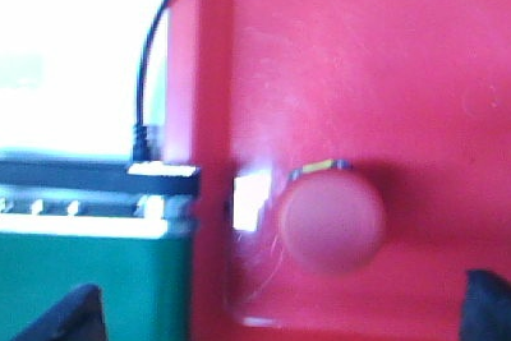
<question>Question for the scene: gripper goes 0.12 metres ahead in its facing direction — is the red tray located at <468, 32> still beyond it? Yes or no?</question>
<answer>Yes.</answer>
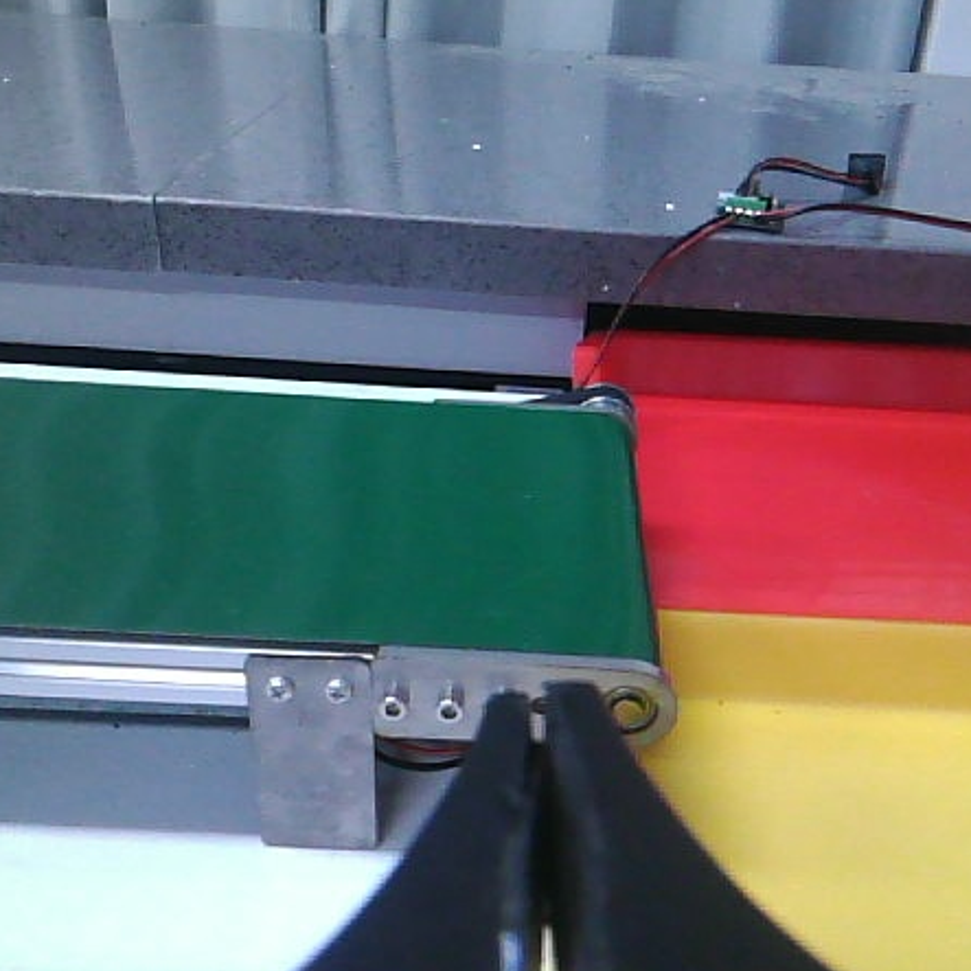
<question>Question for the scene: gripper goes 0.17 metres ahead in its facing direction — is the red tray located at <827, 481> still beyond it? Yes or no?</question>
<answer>Yes.</answer>
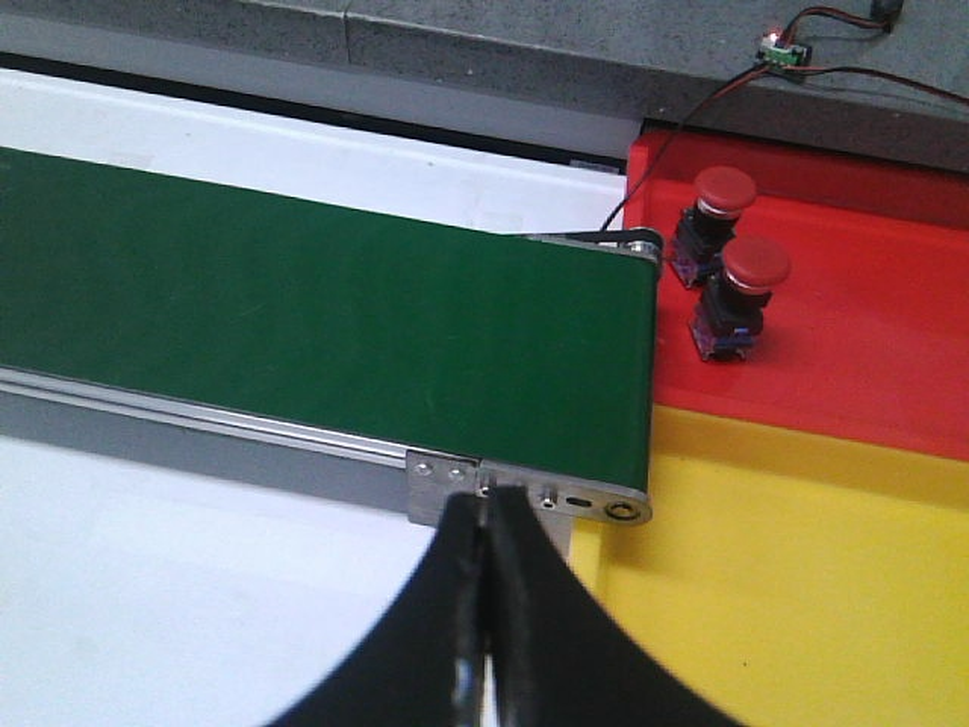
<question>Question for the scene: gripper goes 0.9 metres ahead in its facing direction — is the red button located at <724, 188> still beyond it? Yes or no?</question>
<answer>No.</answer>
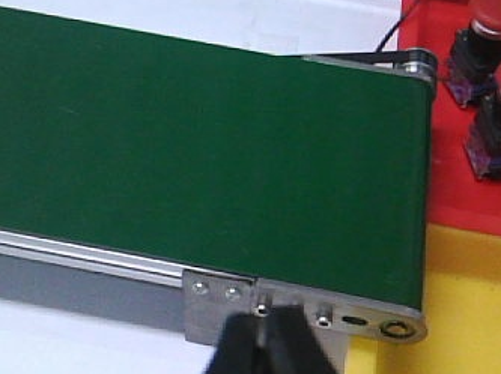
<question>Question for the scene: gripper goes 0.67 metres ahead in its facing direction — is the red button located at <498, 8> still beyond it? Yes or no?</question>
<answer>No.</answer>
